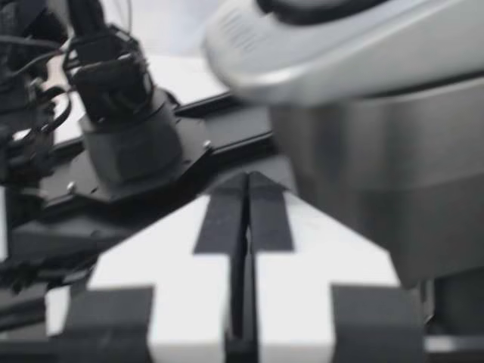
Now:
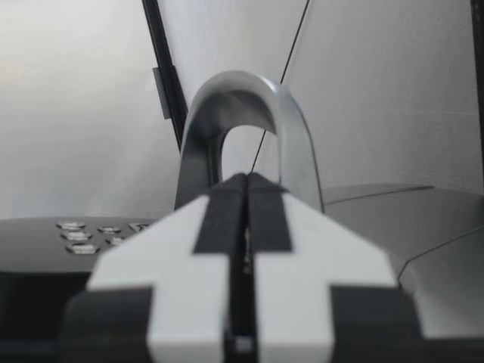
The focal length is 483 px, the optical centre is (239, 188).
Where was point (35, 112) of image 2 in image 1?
out of view
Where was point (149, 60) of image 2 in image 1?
out of view
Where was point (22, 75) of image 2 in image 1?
out of view
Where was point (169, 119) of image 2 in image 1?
out of view
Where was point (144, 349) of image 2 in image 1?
on the gripper
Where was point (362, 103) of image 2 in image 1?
out of view
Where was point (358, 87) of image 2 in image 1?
out of view
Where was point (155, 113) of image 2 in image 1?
out of view
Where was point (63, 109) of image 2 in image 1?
out of view
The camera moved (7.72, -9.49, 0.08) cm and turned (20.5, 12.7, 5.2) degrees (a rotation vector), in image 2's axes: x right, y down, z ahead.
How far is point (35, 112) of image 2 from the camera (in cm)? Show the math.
Match in image 1: out of view, so can't triangulate
Depth ~ 80.1 cm
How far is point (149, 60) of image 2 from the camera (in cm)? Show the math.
Match in image 1: out of view, so can't triangulate
Depth ~ 76.0 cm
